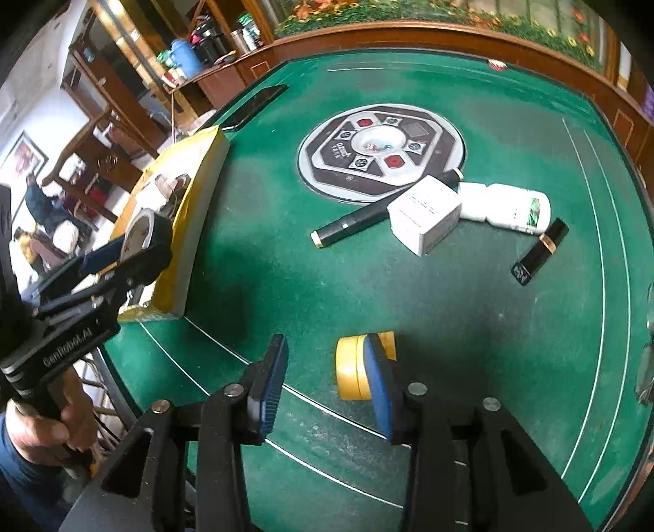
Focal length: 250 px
estimated depth of the round control panel (centimeters)	23.9
sensor-to-pixel (318, 373) distance (centimeters)	16.4
farther object (the white bottle | pixel (131, 315))	pixel (131, 315)
